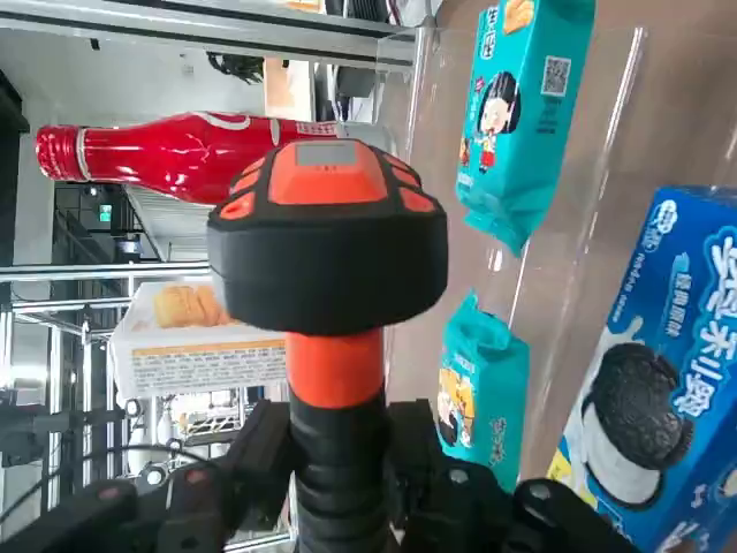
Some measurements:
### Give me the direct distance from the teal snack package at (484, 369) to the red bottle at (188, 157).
7.4 in

